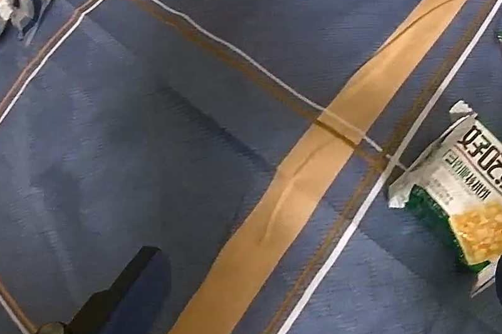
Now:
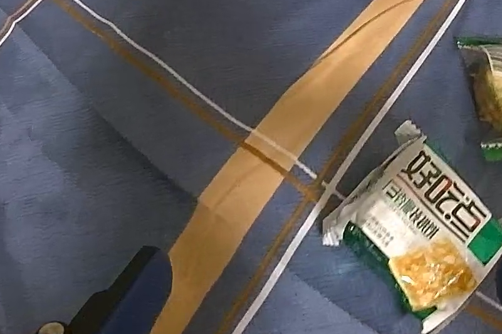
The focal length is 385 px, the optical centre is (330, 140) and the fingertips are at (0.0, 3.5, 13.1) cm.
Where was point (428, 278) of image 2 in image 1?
[482, 234]
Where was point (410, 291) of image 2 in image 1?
[466, 246]
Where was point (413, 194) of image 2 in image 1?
[468, 161]
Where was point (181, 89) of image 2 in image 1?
[256, 74]
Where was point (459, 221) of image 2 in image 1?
out of view
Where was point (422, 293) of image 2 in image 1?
[477, 248]
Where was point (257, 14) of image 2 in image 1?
[319, 10]
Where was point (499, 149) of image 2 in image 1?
out of view
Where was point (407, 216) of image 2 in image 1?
[464, 180]
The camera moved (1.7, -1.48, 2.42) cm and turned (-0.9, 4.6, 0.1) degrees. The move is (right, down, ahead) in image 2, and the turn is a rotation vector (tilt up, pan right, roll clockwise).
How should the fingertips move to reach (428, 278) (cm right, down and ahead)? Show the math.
Same point in image 1: (482, 234)
Lens distortion: significant, but it mostly cancels in the depth
Without the rotation = (482, 234) rotated by (0.9, -4.6, -0.1) degrees = (447, 225)
Disparity in y = 225 - 278 = -53 px
Pixels from centre = 225 - 140 = 85 px
Depth = (focal length · move down - pixels from centre · move ahead) / disparity = (385 · (-1.48) - 85 · 2.42) / (-53) = (-569.8 - 205.7) / (-53) = -775.5 / (-53) = 14.6 cm
Right of the camera ≈ 4.0 cm
Down from the camera ≈ 5.6 cm
Offset = (right, down, depth) - fingertips = (4.0, 5.6, 14.6) - (0.0, 3.5, 13.1) = (4.0, 2.1, 1.5) cm
If I closed now, would that point be between the fingertips? no
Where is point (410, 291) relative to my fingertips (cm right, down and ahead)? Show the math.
Same point in image 1: (466, 246)
Lens distortion: significant, but it mostly cancels in the depth
Without the rotation = (466, 246) rotated by (0.9, -4.6, -0.1) degrees = (432, 237)
Disparity in y = 237 - 291 = -54 px
Pixels from centre = 237 - 140 = 97 px
Depth = (focal length · move down - pixels from centre · move ahead) / disparity = (385 · (-1.48) - 97 · 2.42) / (-54) = (-569.8 - 234.74) / (-54) = -804.54 / (-54) = 14.9 cm
Right of the camera ≈ 3.3 cm
Down from the camera ≈ 6.3 cm
Offset = (right, down, depth) - fingertips = (3.3, 6.3, 14.9) - (0.0, 3.5, 13.1) = (3.3, 2.8, 1.8) cm
If I closed now, would that point be between the fingertips? no
